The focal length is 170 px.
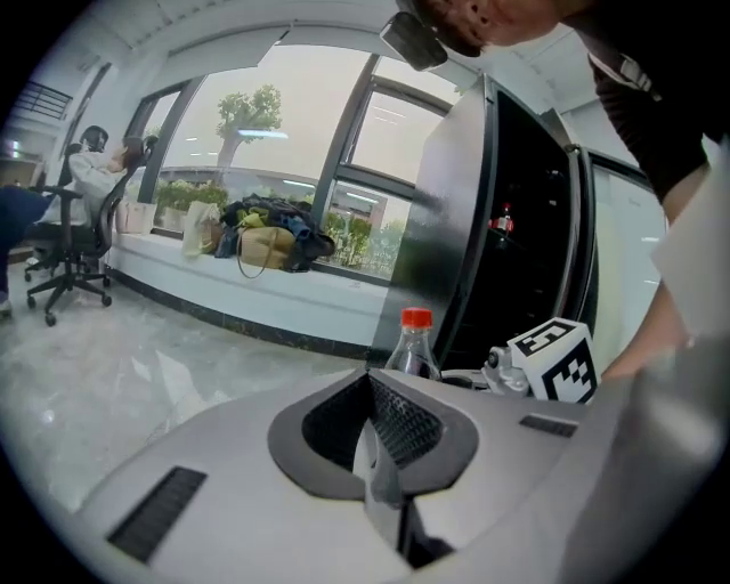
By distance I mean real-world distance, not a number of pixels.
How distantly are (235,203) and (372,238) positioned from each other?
2.812 ft

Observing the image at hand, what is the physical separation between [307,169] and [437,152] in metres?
0.89

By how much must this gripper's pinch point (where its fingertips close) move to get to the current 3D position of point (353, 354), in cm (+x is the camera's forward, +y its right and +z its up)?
(82.4, -8.7, -31.1)

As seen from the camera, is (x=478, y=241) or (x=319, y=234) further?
(x=319, y=234)

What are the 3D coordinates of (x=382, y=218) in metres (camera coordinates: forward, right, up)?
(1.088, 0.103, 0.474)

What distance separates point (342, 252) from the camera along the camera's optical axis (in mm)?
1109

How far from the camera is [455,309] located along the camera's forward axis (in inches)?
10.08

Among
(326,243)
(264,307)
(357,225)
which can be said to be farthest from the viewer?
(357,225)

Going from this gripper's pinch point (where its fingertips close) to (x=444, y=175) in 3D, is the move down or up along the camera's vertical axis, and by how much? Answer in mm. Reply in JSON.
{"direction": "up", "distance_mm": 325}

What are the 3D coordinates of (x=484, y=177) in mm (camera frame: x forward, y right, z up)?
(223, 195, 188)

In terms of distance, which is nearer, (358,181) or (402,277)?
(402,277)

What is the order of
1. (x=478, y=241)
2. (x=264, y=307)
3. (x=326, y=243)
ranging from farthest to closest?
(x=326, y=243) > (x=264, y=307) > (x=478, y=241)

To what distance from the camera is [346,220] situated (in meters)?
1.06

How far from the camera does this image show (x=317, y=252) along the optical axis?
2.968 ft

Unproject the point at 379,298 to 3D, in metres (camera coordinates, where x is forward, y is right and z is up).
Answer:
(0.869, 0.062, -0.043)

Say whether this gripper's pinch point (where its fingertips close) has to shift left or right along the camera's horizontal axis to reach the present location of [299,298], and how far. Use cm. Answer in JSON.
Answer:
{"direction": "left", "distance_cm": 34.5}

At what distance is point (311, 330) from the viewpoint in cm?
87.1

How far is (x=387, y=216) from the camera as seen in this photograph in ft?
3.56

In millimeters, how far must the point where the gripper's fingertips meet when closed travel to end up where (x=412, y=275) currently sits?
343

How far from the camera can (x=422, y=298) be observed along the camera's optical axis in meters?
0.35

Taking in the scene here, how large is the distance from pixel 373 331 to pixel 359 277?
37.8 centimetres

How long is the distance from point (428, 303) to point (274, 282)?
0.74 m

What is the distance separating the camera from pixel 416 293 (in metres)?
0.38

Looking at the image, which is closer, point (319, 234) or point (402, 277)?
point (402, 277)

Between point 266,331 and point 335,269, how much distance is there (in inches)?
21.87

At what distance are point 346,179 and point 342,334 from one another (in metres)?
0.94

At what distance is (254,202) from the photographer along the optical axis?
789mm
